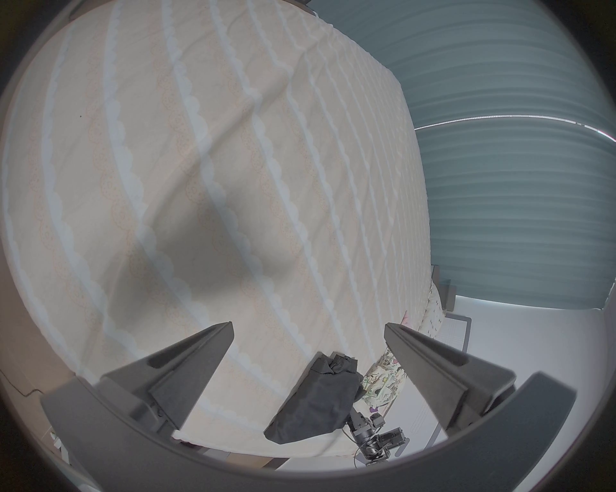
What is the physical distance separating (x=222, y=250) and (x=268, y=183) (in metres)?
0.09

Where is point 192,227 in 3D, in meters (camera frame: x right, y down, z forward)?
(-0.102, -0.016, 0.132)

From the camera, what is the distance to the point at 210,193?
0.457 ft

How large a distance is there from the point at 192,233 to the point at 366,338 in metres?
0.46

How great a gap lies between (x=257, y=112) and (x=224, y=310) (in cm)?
22.6

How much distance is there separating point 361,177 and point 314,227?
17.0 centimetres

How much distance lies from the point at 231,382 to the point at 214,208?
0.20 m

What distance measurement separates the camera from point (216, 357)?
6.8cm

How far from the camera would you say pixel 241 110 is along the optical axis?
0.14 metres

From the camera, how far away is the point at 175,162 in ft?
0.37

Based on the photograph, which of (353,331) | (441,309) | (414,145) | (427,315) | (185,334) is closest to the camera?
(185,334)

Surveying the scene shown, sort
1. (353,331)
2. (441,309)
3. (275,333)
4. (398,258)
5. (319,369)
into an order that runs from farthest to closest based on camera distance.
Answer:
(441,309), (398,258), (353,331), (319,369), (275,333)

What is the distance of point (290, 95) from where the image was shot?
0.18 meters

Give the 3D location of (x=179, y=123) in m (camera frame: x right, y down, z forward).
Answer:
(-0.117, -0.113, 0.107)

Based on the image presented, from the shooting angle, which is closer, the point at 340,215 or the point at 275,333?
the point at 275,333

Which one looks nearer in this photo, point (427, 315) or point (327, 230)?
point (327, 230)

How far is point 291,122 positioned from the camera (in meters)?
0.19

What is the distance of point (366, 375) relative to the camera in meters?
0.43

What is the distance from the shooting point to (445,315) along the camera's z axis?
126.8cm

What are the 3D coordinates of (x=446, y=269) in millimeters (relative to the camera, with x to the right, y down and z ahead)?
(1468, 242, 1425)

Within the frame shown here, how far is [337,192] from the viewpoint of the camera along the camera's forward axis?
0.27 m

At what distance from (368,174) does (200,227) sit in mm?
338

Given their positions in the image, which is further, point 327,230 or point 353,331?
point 353,331
